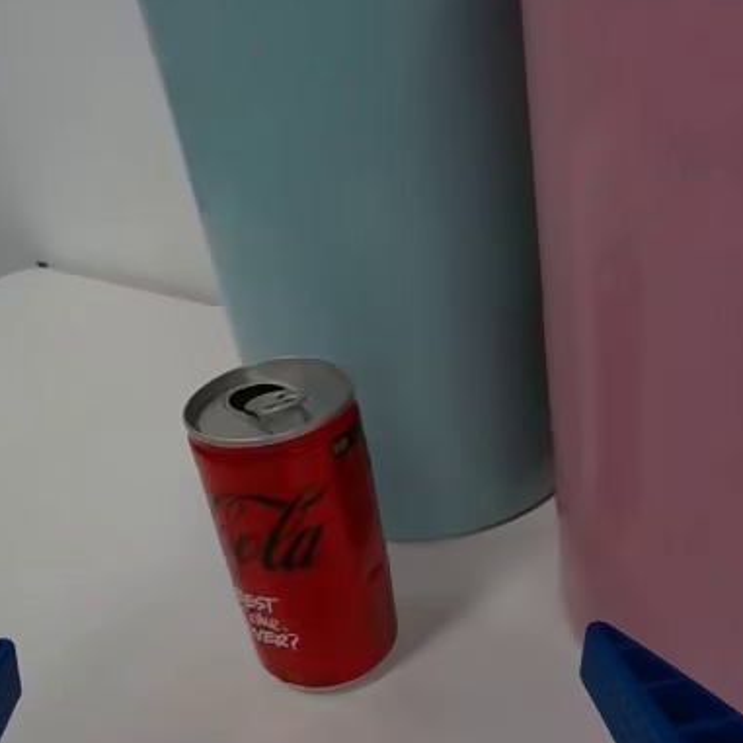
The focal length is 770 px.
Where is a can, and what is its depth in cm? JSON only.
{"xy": [291, 521], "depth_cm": 22.0}
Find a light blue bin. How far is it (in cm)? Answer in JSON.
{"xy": [363, 197], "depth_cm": 24.5}
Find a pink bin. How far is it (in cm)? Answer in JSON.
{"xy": [667, 236], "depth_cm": 15.7}
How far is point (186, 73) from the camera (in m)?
0.247
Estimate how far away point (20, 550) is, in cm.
37.2
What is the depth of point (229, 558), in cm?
24.2
